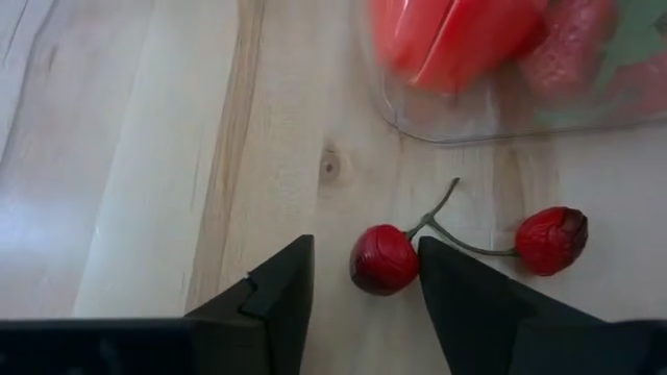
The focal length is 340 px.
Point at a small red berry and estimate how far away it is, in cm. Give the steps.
Pixel: (383, 256)
Edge pixels: (358, 286), (407, 237)
Apparent span = sqrt((407 - 358)^2 + (286 - 237)^2) = 69 px
True span ≈ 2.2 cm
Distance from the camera = focal length * true span / apparent span = 340 * 2.2 / 69 = 10.8 cm
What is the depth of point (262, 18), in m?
0.15
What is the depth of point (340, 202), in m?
0.13
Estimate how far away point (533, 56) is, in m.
0.11
